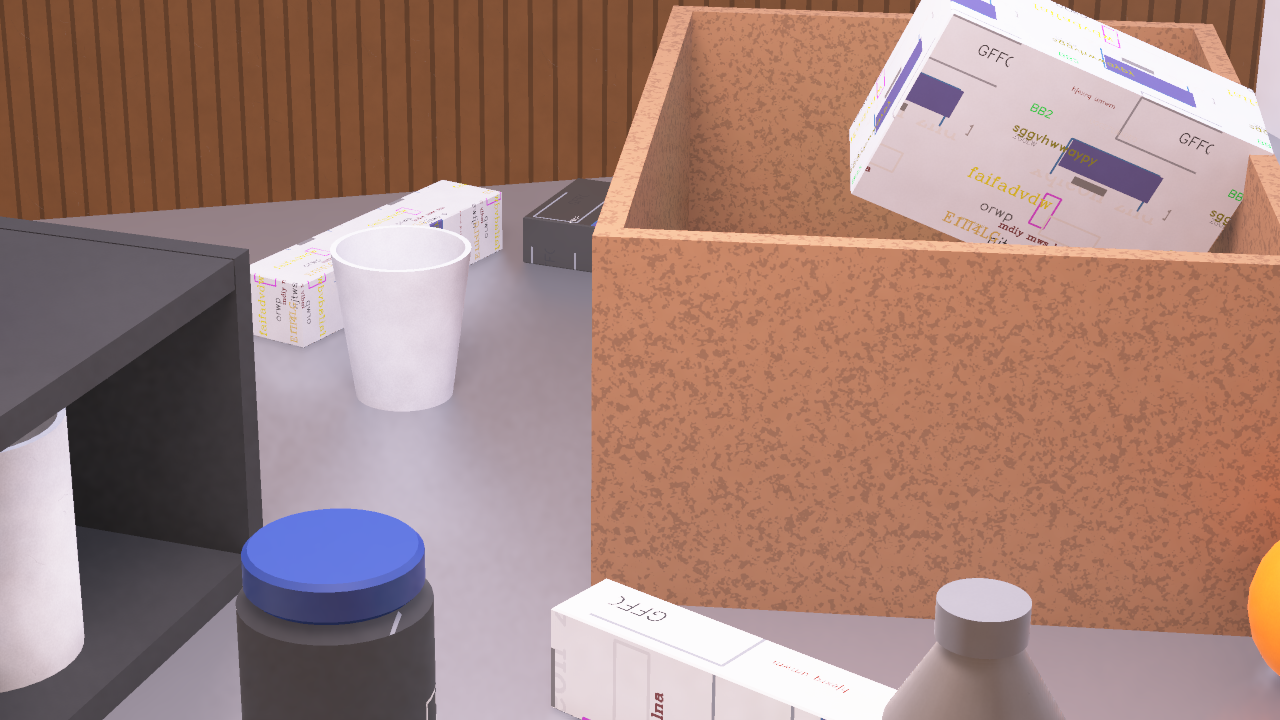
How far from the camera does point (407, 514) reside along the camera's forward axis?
1171 mm

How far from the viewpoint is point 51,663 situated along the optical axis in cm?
99.5

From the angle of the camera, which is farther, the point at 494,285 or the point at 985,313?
the point at 494,285

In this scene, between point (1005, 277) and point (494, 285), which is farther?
point (494, 285)

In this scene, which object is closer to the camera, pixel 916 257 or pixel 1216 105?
pixel 916 257

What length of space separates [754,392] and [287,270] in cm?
41.1

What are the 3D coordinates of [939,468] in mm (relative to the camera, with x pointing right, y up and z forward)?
(127, -46, 1052)

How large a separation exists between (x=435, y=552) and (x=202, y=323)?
157mm

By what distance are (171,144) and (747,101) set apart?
97.73 inches

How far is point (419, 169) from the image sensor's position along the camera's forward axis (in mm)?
3707

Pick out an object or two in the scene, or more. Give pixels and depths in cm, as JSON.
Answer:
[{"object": "box", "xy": [1052, 132], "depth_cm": 114.4}, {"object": "cup", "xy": [402, 312], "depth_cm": 125.6}]

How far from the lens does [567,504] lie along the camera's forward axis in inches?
46.57

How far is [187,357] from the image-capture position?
3.518 ft

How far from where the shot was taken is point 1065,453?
3.424 feet

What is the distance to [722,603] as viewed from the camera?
108.6cm

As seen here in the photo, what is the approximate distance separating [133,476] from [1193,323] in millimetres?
467

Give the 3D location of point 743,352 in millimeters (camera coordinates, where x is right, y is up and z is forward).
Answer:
(44, 3, 1041)

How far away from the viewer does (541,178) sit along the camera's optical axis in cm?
368.2
